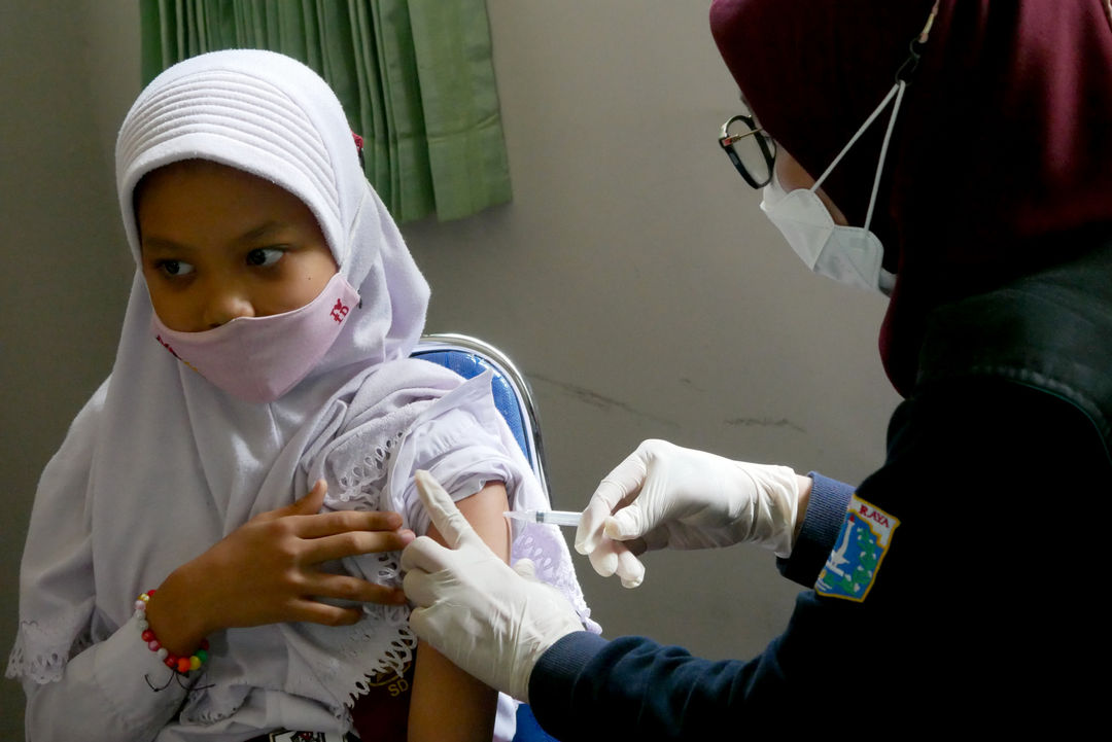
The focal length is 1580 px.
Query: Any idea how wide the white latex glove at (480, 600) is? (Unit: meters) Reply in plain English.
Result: Best guess: 0.088 metres.
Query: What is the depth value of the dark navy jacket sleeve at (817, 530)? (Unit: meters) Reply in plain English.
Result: Roughly 1.215 metres.
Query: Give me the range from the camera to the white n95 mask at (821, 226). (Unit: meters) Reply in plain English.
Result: Its depth is about 1.135 metres.
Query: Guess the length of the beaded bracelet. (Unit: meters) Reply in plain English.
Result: Roughly 0.062 metres at its longest.
